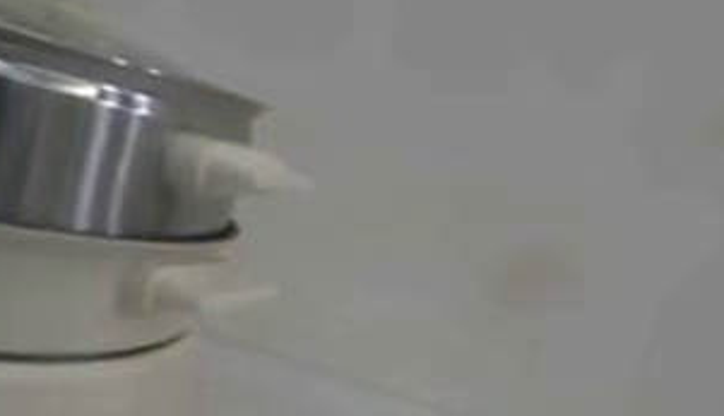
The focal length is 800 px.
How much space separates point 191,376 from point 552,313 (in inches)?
14.98

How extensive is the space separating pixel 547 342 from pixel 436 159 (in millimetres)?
193

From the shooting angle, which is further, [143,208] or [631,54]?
[631,54]

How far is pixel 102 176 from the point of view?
339mm

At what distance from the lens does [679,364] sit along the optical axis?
698 millimetres

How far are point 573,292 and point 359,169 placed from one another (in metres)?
0.222

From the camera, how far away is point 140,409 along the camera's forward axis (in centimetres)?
38.8

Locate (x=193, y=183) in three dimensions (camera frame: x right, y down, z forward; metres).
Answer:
(-0.075, -0.010, 0.359)

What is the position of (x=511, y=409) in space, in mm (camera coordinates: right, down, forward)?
(138, 186, 716)

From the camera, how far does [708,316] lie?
0.694 m

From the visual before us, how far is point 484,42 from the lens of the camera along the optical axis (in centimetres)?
71.3

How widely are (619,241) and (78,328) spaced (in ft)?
1.644

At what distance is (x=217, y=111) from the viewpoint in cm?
39.1

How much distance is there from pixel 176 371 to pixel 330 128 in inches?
14.26

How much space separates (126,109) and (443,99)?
414mm

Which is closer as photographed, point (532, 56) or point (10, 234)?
point (10, 234)

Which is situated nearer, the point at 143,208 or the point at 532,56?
the point at 143,208

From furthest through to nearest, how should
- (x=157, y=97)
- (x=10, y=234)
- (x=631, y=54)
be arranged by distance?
(x=631, y=54)
(x=157, y=97)
(x=10, y=234)

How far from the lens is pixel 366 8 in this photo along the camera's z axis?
0.727 meters

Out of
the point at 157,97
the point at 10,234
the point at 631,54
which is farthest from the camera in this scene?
the point at 631,54

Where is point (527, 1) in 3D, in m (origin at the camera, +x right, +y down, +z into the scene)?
(0.143, -0.176, 0.707)

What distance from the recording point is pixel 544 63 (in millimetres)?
706

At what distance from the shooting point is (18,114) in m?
0.316
